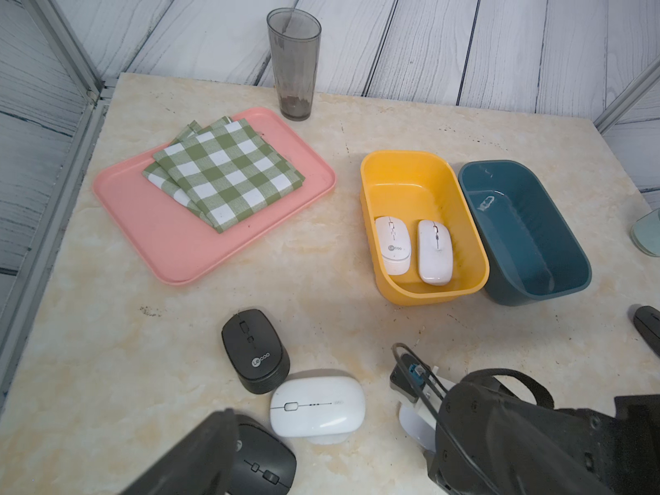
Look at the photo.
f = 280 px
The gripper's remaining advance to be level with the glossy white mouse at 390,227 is 33.7 cm.
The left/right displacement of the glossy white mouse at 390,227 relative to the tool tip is 5.8 cm to the right.
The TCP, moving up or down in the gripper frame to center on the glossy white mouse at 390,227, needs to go 6.4 cm down.
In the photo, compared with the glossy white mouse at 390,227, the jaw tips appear lower.
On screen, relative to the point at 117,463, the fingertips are higher.
